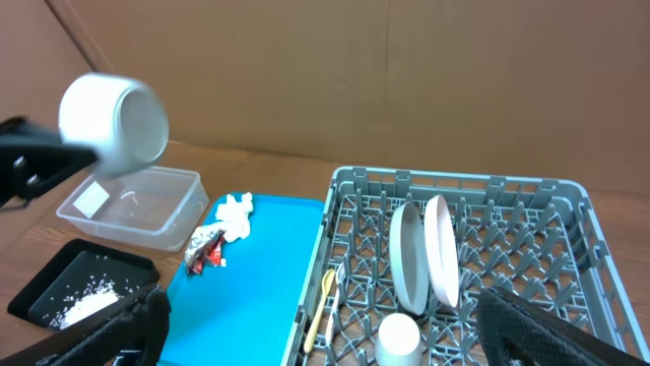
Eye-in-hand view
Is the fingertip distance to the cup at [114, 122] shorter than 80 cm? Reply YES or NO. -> YES
